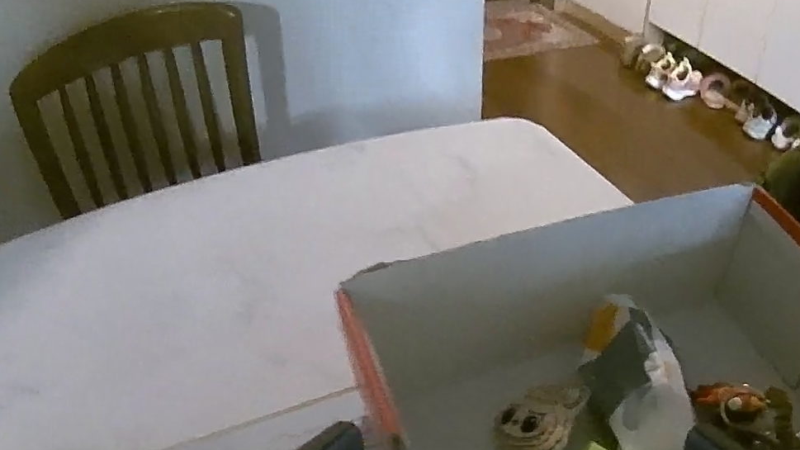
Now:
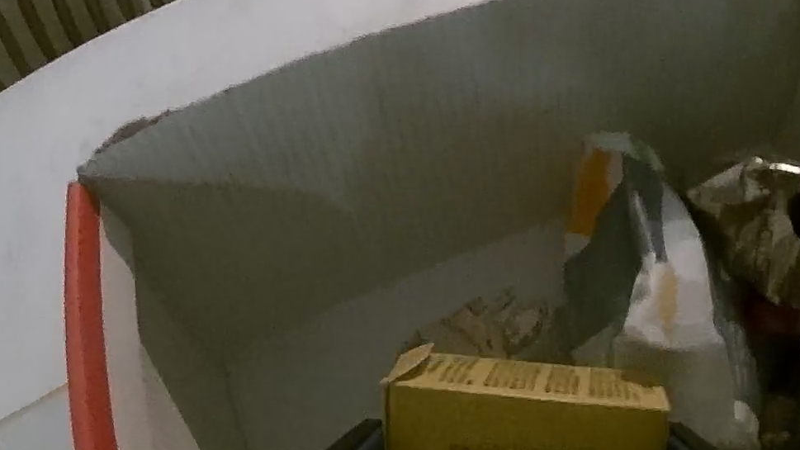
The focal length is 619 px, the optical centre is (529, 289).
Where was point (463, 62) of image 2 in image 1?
[547, 252]
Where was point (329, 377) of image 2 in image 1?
[445, 429]
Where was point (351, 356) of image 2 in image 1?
[458, 417]
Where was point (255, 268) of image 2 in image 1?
[412, 357]
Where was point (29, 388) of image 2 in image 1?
[203, 425]
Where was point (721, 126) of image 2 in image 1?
[683, 290]
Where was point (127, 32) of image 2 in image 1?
[248, 174]
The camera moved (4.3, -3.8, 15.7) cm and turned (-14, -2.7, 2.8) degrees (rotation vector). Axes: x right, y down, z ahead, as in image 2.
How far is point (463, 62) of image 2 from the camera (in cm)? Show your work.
Same point in image 1: (547, 252)
Lens distortion: too large to triangulate
Depth by eye ≈ 17.6 cm
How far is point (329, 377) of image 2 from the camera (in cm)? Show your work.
Same point in image 1: (445, 429)
Lens distortion: too large to triangulate
Depth by eye ≈ 22.0 cm
